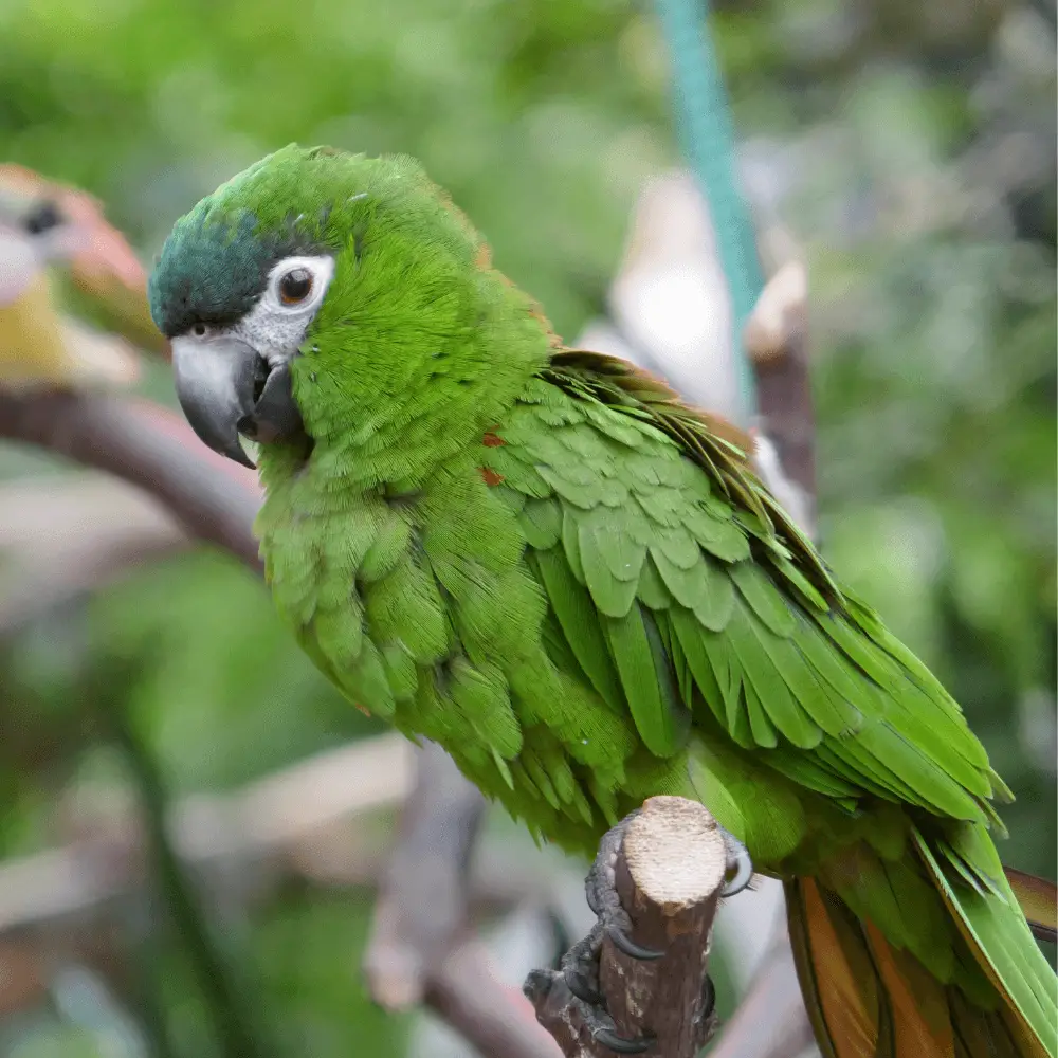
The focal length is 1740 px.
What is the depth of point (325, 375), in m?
0.280
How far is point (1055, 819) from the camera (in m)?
0.472
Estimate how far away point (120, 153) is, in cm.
47.5
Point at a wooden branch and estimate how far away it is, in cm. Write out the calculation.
Position in the image: (785, 382)
Edges: (777, 272), (806, 530)
Apparent span = √((806 − 777)² + (530 − 272)²) = 260 px
Physical span ≈ 5.5 cm
Depth = focal length × physical span / apparent span = 1740 × 5.5 / 260 = 36.8 cm
